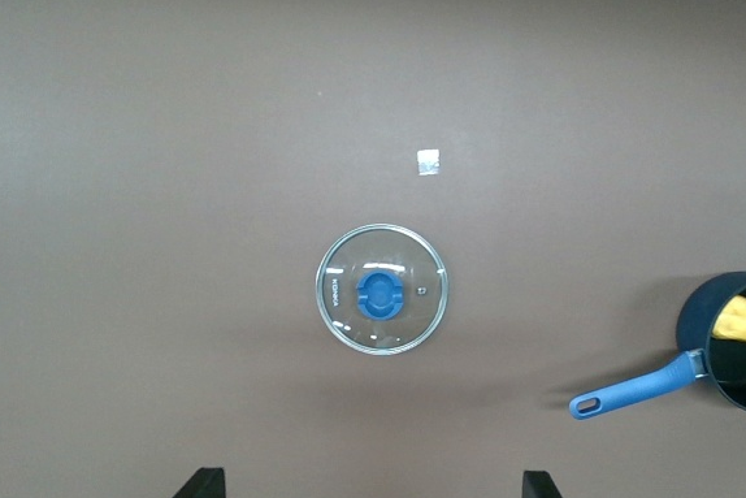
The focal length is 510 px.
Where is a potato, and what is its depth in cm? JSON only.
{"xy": [740, 319], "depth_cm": 62.3}
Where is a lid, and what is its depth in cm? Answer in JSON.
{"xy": [382, 289], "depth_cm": 62.1}
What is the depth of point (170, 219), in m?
0.65
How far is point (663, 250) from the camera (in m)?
0.65
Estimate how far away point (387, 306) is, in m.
0.62
